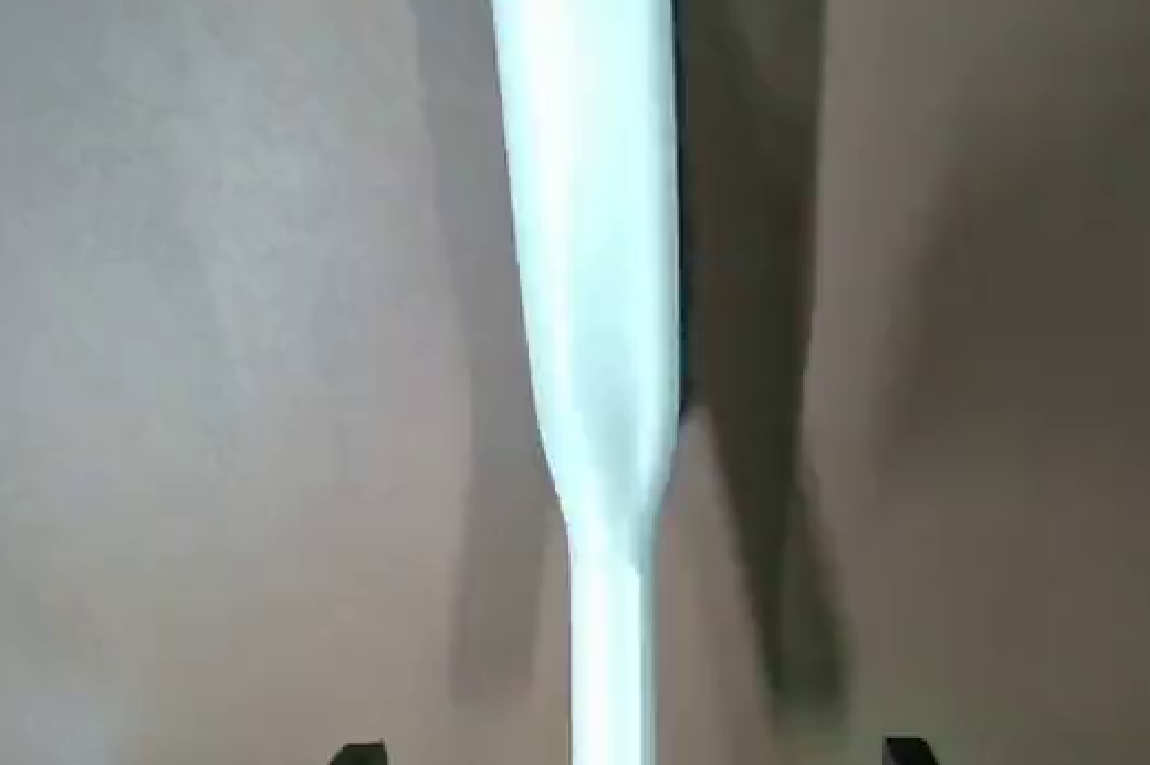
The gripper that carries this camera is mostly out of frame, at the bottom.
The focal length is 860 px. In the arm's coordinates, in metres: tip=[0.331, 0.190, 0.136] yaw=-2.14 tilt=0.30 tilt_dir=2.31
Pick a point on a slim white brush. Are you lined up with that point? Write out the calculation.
Slim white brush: at (582, 9)
Where the gripper would land: (697, 454)
Offset right in the image ≈ -0.019 m
Offset up in the image ≈ 0.127 m
Image right, in the arm's axes = (cos(yaw), sin(yaw)) = (cos(-2.14), sin(-2.14)) = (-0.539, -0.842)
Image up, in the arm's axes = (-sin(yaw), cos(yaw)) = (0.842, -0.539)
Move = offset right * image right + offset up * image up = -0.019 * (-0.539, -0.842) + 0.127 * (0.842, -0.539) = (0.117, -0.052) m
Goal = tip + move = (0.331, 0.190) + (0.117, -0.052) = (0.448, 0.138) m
Length of the move = sqrt(0.117^2 + (-0.052)^2) = 0.128 m
Lined up (within 0.02 m)? 0.128 >= 0.02, so no
